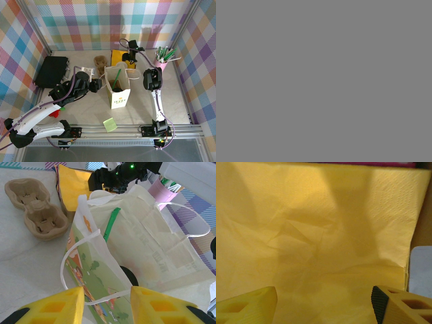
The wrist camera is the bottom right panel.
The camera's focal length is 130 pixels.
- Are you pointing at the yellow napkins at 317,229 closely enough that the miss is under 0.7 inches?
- no
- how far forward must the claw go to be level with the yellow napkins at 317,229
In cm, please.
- 3.2 centimeters
